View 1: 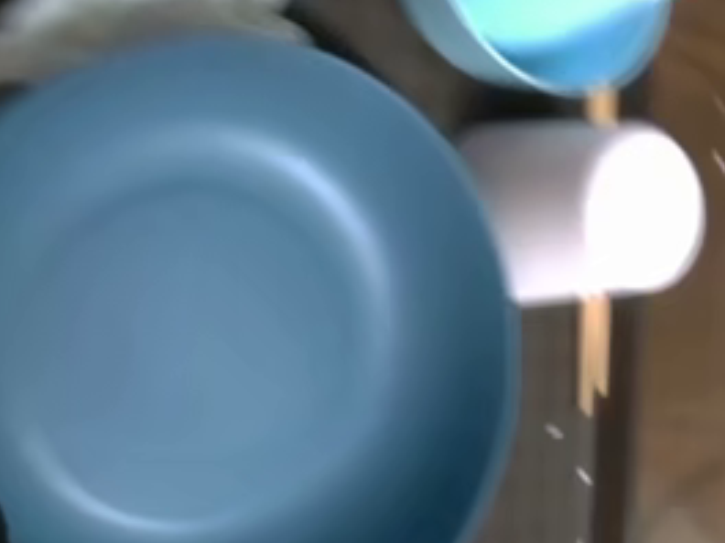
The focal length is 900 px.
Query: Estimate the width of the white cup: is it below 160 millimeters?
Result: Yes
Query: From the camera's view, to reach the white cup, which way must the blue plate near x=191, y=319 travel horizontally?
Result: right
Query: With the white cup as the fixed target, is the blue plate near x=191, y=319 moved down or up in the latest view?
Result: up
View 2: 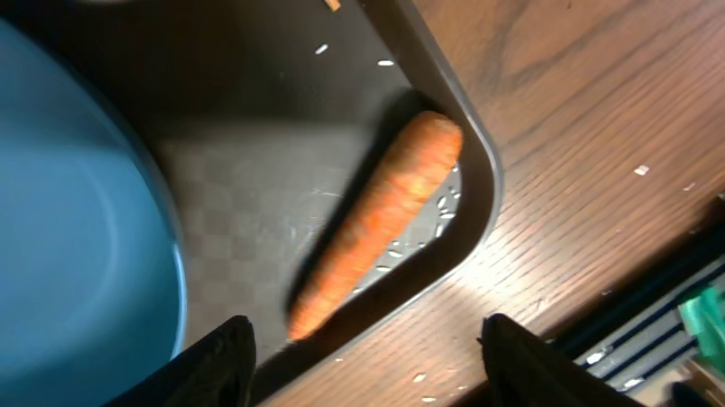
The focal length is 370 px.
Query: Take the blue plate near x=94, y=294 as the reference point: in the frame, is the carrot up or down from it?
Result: up
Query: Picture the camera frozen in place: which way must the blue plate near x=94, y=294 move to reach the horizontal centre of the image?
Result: right
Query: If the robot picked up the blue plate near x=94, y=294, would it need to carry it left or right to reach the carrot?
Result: right
